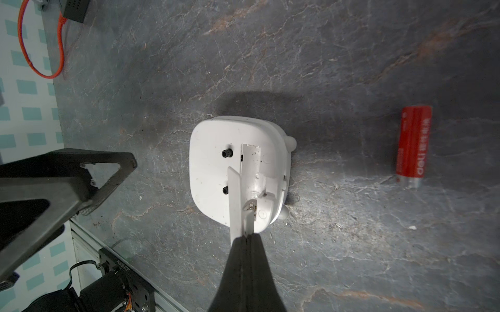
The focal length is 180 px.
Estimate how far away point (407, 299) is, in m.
0.130
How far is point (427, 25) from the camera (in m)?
0.105
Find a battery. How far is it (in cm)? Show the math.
Position in the image: (412, 146)
Edges: (409, 186), (417, 105)
Size in the image = sqrt((417 - 409)^2 + (186 - 105)^2) = 81 px
True size ≈ 4.7 cm
Depth = focal length * true size / size in the image = 180 * 4.7 / 81 = 10.4 cm
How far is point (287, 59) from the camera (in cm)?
14.8
